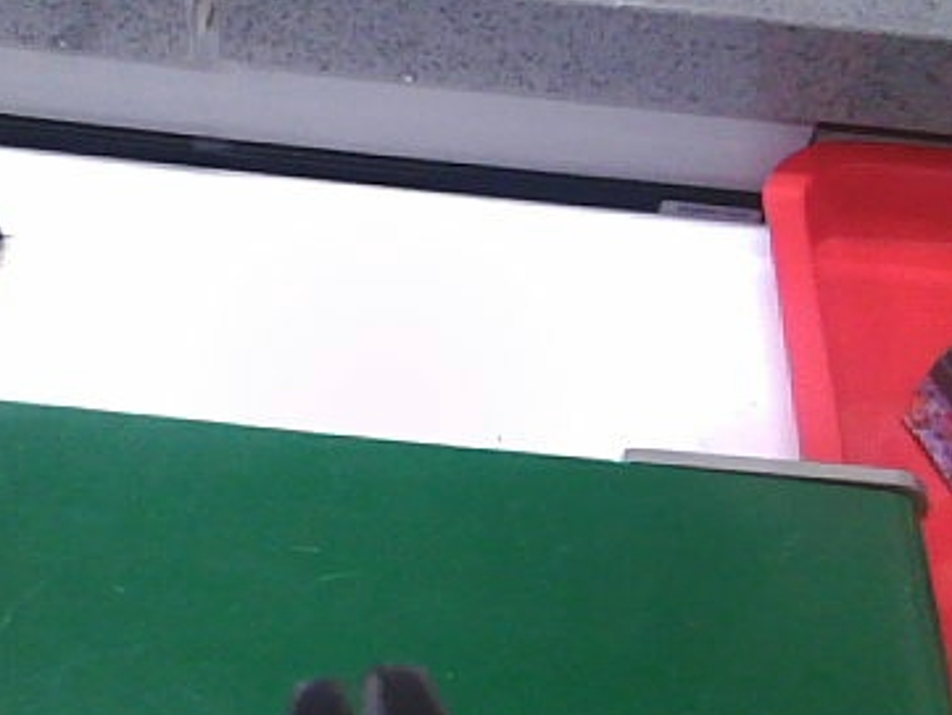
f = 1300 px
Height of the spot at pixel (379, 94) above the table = 4.0 centimeters
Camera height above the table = 34.7 centimeters
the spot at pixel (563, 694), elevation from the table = 6.9 centimeters
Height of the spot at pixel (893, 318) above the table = 0.0 centimeters
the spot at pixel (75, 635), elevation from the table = 7.0 centimeters
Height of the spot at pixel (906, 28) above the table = 9.3 centimeters
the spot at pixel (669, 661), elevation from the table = 6.9 centimeters
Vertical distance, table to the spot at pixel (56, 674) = 7.0 centimeters
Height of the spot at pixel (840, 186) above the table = 2.5 centimeters
